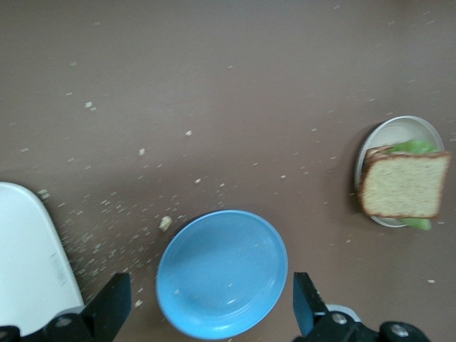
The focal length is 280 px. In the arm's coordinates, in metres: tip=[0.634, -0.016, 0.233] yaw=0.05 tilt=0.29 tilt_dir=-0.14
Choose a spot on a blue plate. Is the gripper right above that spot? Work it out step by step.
Blue plate: at (222, 273)
Where the gripper would land: (176, 196)
Error right in the image ≈ 0.063 m
Error up in the image ≈ -0.125 m
Image right, in the arm's axes = (cos(yaw), sin(yaw)) = (cos(0.05), sin(0.05)) = (0.999, 0.050)
Image up, in the arm's axes = (-sin(yaw), cos(yaw)) = (-0.050, 0.999)
Move = error right · image right + error up · image up = 0.063 · (0.999, 0.050) + (-0.125) · (-0.050, 0.999) = (0.069, -0.122) m
New position = tip + move = (0.634, -0.016) + (0.069, -0.122) = (0.703, -0.138) m
Distance to move = √(0.069² + (-0.122)²) = 0.140 m
Lined up (within 0.02 m)? 0.140 ≥ 0.02, so no
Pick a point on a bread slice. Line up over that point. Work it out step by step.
Bread slice: at (402, 183)
Where the gripper would land: (176, 196)
Error right in the image ≈ 0.353 m
Error up in the image ≈ 0.001 m
Image right, in the arm's axes = (cos(yaw), sin(yaw)) = (cos(0.05), sin(0.05)) = (0.999, 0.050)
Image up, in the arm's axes = (-sin(yaw), cos(yaw)) = (-0.050, 0.999)
Move = error right · image right + error up · image up = 0.353 · (0.999, 0.050) + 0.001 · (-0.050, 0.999) = (0.353, 0.019) m
New position = tip + move = (0.634, -0.016) + (0.353, 0.019) = (0.987, 0.003) m
Distance to move = √(0.353² + 0.019²) = 0.354 m
Lined up before the move (within 0.02 m)? 0.354 ≥ 0.02, so no
